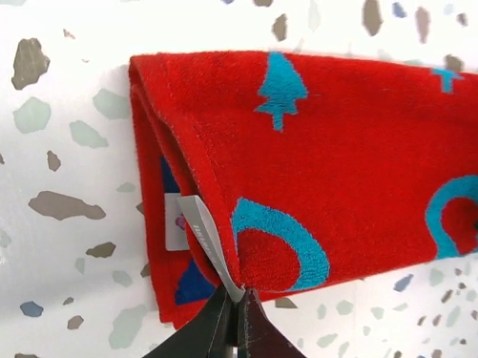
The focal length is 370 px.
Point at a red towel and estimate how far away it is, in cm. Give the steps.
Location: (337, 171)
Edges: (326, 58), (351, 279)
Size in the image = √((351 − 326)² + (279 − 58)²) = 222 px
True size ≈ 12.5 cm
Distance from the camera = focal length × true size ÷ size in the image = 370 × 12.5 ÷ 222 = 20.8 cm
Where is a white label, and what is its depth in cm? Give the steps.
Location: (173, 229)
Edges: (175, 193), (177, 250)
Size in the image = √((177 − 175)² + (250 − 193)²) = 57 px
True size ≈ 3.0 cm
Distance from the camera = focal length × true size ÷ size in the image = 370 × 3.0 ÷ 57 = 19.5 cm
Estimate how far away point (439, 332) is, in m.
0.330
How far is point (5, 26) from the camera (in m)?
0.141
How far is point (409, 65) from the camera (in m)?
0.231
